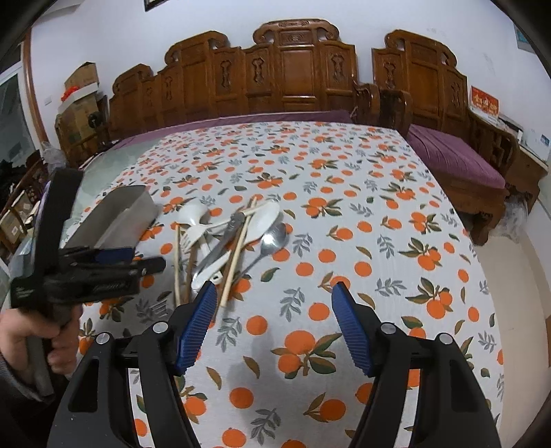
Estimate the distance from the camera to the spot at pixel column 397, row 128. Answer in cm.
roughly 63.9 centimeters
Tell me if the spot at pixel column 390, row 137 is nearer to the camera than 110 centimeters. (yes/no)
yes
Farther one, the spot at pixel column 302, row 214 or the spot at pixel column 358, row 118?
the spot at pixel column 358, row 118
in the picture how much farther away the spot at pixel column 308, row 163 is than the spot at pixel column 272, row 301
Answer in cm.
roughly 19.3 centimeters
